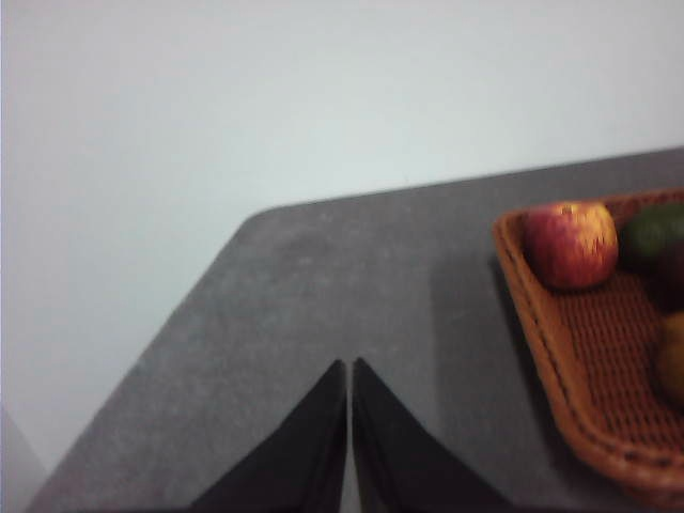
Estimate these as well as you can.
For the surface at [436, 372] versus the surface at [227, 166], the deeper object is the surface at [227, 166].
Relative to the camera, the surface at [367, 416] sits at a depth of 93mm.
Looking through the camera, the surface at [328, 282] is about 529mm away.
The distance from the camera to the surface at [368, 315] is 455mm.
